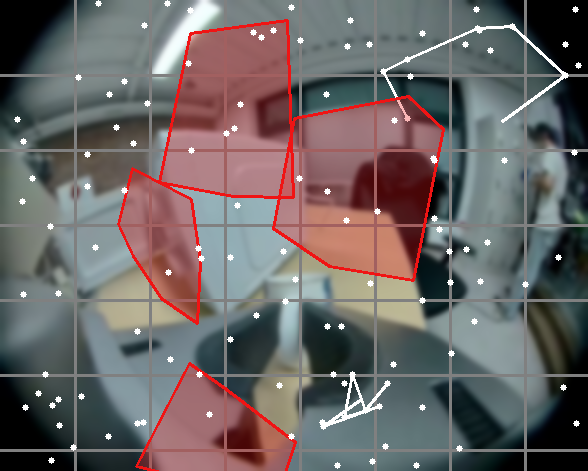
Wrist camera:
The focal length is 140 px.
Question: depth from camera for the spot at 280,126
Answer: roughly 229.4 cm

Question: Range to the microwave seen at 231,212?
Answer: roughly 17.1 cm

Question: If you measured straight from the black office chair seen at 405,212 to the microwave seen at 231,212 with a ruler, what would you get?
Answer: roughly 98.5 cm

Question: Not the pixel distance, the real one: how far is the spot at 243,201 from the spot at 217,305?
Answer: roughly 14.9 cm

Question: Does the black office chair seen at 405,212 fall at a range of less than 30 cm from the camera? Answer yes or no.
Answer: no

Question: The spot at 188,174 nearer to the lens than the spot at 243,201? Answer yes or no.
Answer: yes

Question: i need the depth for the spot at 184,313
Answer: roughly 20.1 cm

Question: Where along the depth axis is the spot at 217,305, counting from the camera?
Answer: roughly 16.6 cm

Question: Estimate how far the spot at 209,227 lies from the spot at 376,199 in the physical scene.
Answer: roughly 85.9 cm

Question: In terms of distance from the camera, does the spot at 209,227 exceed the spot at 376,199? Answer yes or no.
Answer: no

